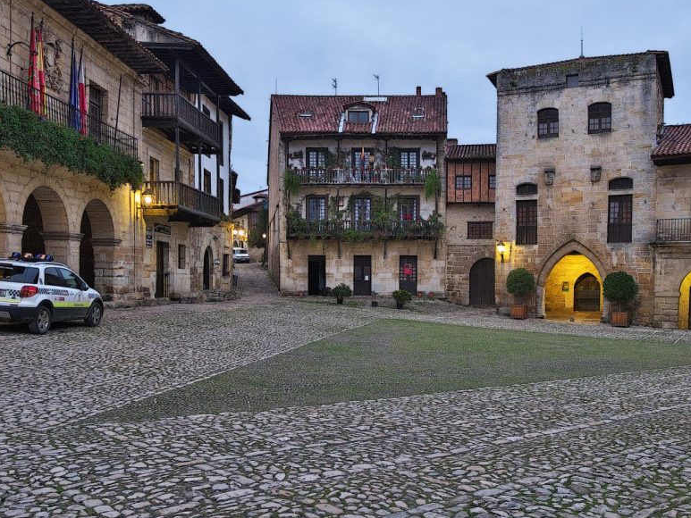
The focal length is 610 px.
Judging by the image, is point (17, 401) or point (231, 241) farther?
point (231, 241)

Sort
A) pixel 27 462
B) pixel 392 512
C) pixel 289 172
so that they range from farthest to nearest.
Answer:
pixel 289 172
pixel 27 462
pixel 392 512

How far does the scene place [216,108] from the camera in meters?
30.5

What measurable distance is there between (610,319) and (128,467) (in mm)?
24593

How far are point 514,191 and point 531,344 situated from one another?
47.6 ft

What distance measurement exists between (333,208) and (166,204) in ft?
37.7

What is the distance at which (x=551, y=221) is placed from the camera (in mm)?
28335

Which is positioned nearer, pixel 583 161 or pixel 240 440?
pixel 240 440

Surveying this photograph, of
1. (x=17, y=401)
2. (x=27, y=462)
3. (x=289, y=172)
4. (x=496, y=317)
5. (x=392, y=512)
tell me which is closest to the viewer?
(x=392, y=512)

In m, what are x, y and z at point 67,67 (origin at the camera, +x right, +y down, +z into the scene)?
(-8.34, -5.78, 19.34)

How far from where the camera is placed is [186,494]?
4.69m

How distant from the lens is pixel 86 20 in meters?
19.0

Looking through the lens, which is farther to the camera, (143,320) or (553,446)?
(143,320)

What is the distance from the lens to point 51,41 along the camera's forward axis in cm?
1849

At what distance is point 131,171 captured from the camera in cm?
2124

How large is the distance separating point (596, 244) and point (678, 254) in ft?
11.4

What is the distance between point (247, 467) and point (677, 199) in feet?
85.0

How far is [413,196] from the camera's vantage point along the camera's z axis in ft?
108

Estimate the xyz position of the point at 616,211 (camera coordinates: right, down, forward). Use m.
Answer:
(12.42, -2.20, 27.05)

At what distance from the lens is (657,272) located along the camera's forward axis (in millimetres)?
25926

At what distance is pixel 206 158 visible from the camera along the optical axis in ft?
103

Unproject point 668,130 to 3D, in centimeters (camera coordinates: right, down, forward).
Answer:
(1489, -593, 2711)

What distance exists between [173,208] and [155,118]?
138 inches
